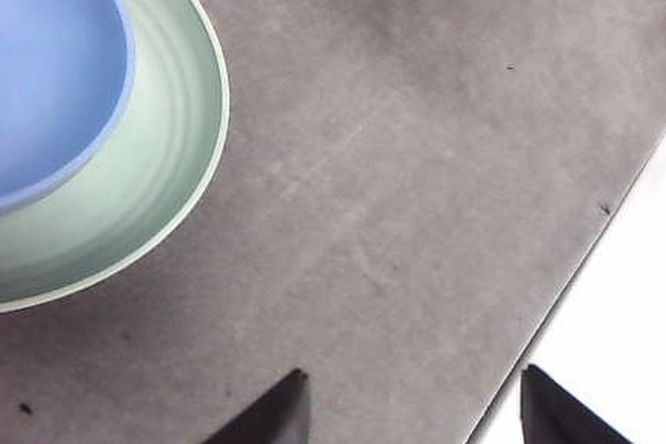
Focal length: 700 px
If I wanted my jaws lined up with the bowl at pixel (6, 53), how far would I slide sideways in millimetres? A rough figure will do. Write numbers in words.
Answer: Left by one hundred seventy-two millimetres.
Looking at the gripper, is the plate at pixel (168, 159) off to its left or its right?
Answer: Left.
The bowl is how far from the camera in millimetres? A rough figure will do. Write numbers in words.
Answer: Two hundred ninety-three millimetres.
